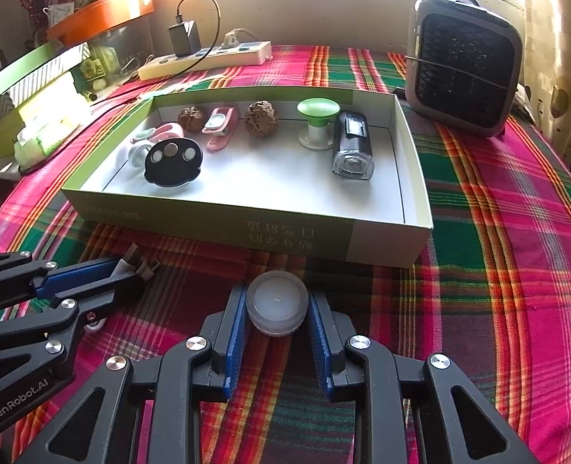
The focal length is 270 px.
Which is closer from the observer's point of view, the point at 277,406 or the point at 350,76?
the point at 277,406

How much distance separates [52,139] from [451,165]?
482 mm

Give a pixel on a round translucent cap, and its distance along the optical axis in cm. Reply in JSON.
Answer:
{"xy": [276, 307], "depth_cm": 10.9}

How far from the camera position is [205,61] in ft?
1.20

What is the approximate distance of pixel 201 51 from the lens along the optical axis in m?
0.39

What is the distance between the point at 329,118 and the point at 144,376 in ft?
0.68

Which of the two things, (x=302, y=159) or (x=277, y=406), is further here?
(x=302, y=159)

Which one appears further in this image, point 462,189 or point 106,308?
point 462,189

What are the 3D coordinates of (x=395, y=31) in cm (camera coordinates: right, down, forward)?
(23.4, -41.0, 40.5)

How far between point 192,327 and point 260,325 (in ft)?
0.13

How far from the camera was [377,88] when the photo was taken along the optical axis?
283 mm

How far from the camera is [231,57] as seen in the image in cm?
35.5

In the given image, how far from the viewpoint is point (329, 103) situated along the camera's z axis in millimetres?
189

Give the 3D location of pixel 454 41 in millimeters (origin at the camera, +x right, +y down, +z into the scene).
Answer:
(152, -166, 155)

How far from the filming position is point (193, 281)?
14.0cm

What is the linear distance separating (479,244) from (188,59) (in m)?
0.48

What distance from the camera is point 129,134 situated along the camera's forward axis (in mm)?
210

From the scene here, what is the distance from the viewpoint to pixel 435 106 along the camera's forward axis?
212 mm
